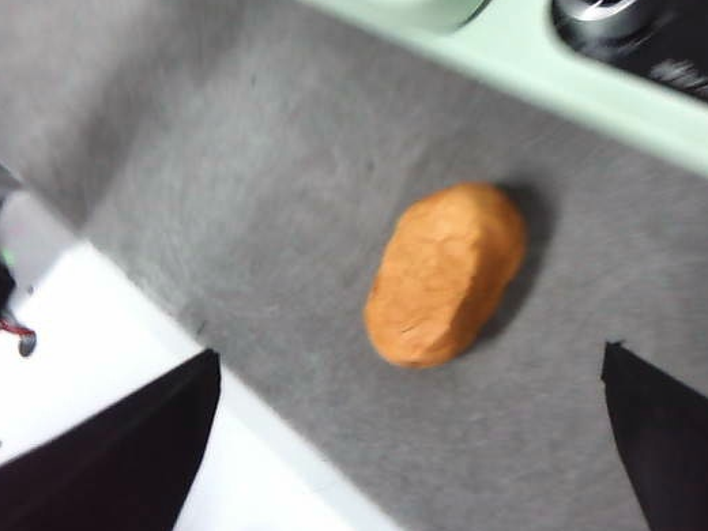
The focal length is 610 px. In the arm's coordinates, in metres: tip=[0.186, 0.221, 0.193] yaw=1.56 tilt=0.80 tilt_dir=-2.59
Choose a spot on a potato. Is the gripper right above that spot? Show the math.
Potato: at (452, 255)
Going straight down, the gripper lands at: (599, 385)
Gap right in the picture ~ -0.047 m
Gap up in the picture ~ 0.052 m
Picture right, in the arm's axes = (cos(yaw), sin(yaw)) = (cos(1.56), sin(1.56)) = (0.011, 1.000)
Picture up, in the arm's axes = (-sin(yaw), cos(yaw)) = (-1.000, 0.011)
Move = gap right * picture right + gap up * picture up = -0.047 * (0.011, 1.000) + 0.052 * (-1.000, 0.011) = (-0.053, -0.046) m
Target = tip + move = (0.186, 0.221) + (-0.053, -0.046) = (0.133, 0.175) m
Distance to move = sqrt((-0.053)**2 + (-0.046)**2) = 0.070 m
Lined up (within 0.02 m)? 0.070 >= 0.02, so no
